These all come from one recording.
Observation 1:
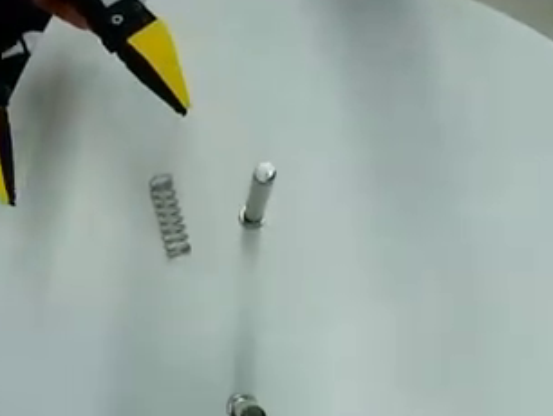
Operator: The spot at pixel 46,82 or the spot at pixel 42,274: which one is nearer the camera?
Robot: The spot at pixel 42,274
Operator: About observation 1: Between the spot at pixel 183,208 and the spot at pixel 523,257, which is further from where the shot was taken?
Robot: The spot at pixel 523,257
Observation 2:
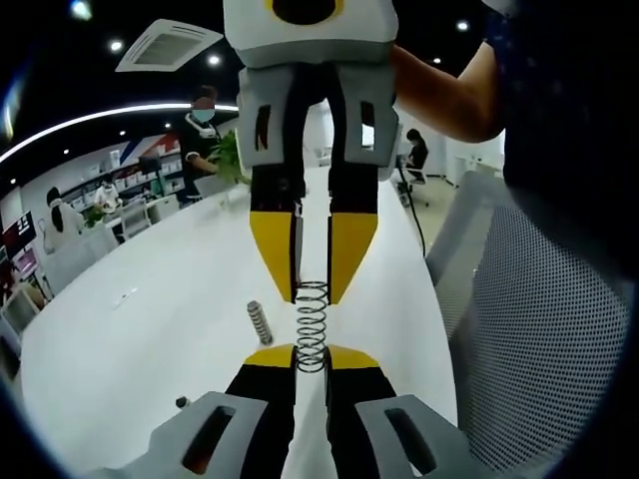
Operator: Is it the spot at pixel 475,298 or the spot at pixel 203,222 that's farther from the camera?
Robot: The spot at pixel 203,222
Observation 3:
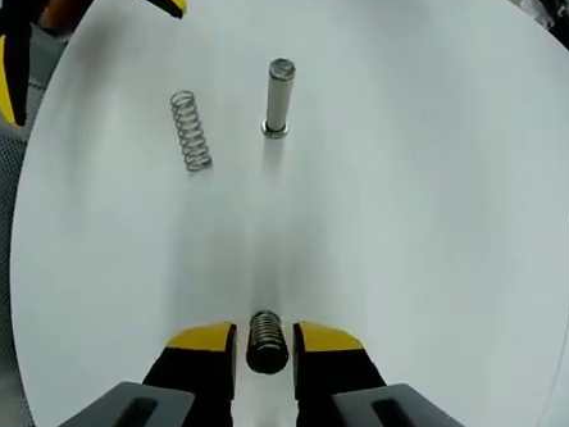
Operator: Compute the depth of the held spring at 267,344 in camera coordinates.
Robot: 100 millimeters
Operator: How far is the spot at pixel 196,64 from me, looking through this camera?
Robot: 166 millimeters
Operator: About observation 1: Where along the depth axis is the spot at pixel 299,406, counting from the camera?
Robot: 197 millimeters
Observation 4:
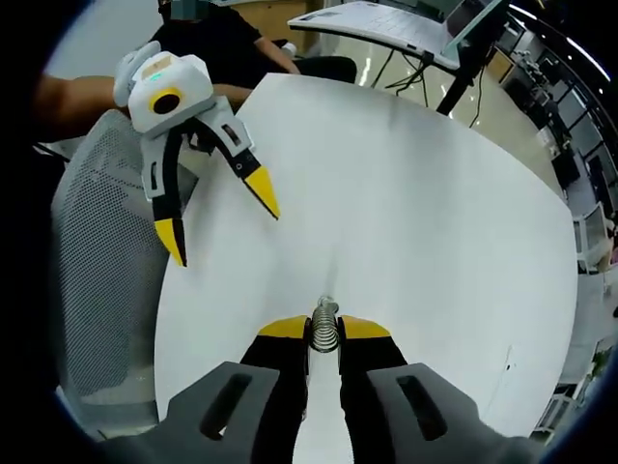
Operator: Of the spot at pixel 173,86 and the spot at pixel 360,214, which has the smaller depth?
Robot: The spot at pixel 173,86
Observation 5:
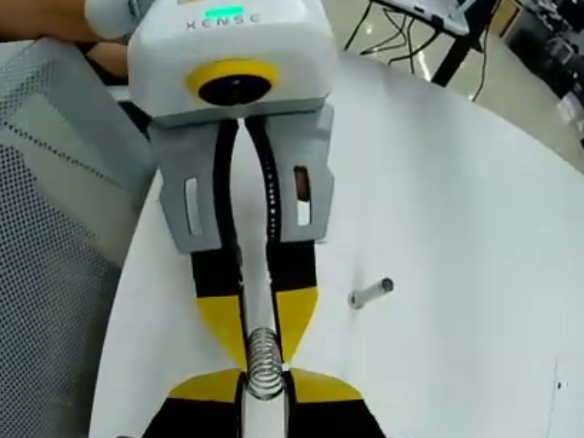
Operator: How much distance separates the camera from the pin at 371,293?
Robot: 224 millimeters
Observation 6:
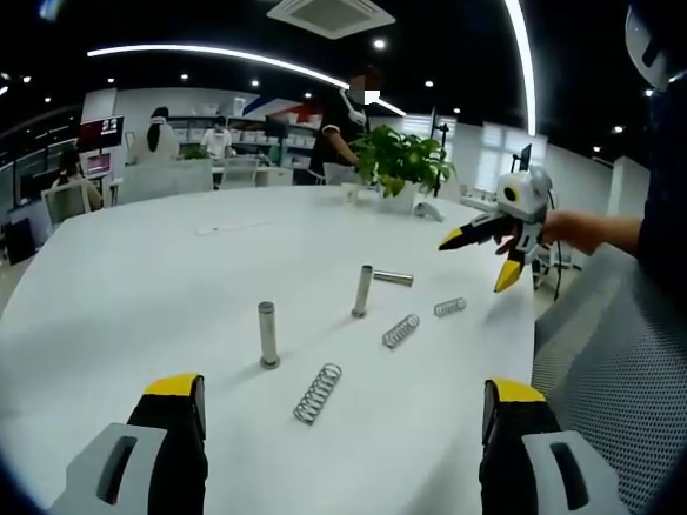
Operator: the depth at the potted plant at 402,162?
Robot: 791 millimeters
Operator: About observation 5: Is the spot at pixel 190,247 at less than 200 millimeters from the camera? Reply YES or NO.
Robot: YES
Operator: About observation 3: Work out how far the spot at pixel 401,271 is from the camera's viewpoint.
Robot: 152 millimeters
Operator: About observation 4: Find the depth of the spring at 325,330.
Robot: 106 millimeters
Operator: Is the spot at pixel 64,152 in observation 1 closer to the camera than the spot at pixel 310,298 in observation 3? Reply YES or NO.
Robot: NO
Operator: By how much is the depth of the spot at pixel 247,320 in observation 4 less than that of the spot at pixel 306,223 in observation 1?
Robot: 46 millimeters
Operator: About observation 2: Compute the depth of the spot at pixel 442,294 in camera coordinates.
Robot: 283 millimeters
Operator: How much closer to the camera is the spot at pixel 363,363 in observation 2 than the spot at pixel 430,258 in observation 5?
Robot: 218 millimeters
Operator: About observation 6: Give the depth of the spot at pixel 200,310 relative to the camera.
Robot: 233 millimeters
